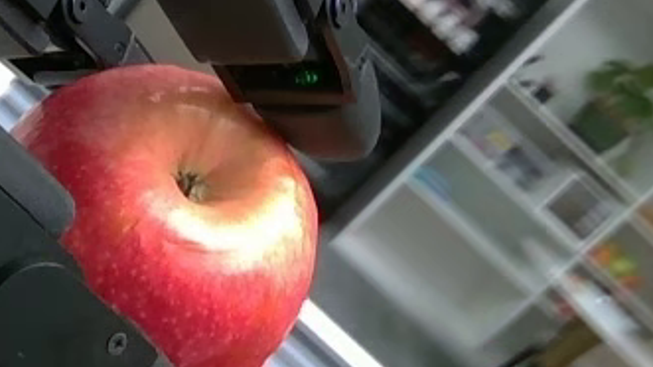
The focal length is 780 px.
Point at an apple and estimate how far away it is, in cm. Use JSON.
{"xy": [188, 225], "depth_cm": 13.9}
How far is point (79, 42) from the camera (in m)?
0.173
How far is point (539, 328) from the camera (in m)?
3.653
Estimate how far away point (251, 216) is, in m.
0.150
